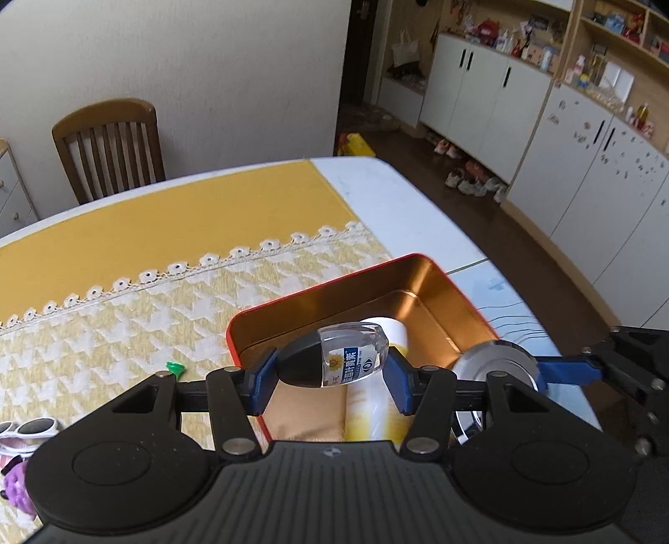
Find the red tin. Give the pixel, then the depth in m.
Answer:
(439, 275), 0.263 m

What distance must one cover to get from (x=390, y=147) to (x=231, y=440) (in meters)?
2.471

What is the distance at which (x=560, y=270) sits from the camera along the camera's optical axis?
1527 mm

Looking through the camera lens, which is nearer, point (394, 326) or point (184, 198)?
point (394, 326)

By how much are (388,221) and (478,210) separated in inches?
66.57

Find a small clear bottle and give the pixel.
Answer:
(349,356)

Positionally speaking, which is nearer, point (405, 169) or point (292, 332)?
point (292, 332)

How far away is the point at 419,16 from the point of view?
1.988 metres

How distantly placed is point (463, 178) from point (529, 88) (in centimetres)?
80.0

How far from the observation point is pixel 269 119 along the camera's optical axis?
1.064 m

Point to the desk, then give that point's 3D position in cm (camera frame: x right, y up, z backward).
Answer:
(397, 200), at (9.7, 11.3, -43.8)

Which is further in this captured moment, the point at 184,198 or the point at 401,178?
the point at 401,178

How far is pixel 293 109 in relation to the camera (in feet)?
3.525

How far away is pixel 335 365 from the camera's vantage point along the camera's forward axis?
0.128m

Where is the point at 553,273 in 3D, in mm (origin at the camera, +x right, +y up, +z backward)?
(1306, 29, -1501)

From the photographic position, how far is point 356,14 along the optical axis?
203.6 cm

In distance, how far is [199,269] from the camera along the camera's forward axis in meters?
0.311

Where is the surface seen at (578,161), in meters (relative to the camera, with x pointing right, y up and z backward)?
(1.358, 0.641, -1.220)

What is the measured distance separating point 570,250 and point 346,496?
6.555ft

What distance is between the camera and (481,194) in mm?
1911
